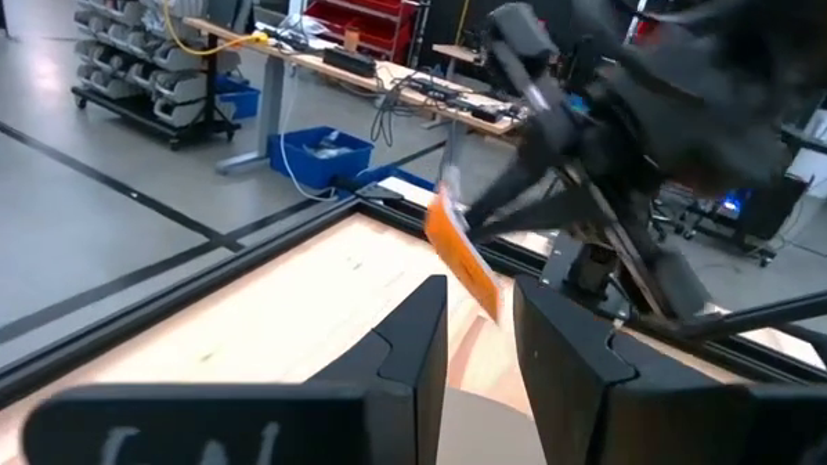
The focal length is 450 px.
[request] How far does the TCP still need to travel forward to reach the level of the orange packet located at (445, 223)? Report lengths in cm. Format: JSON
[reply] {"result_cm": 10.0}
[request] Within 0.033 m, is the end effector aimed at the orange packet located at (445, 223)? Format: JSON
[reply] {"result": true}
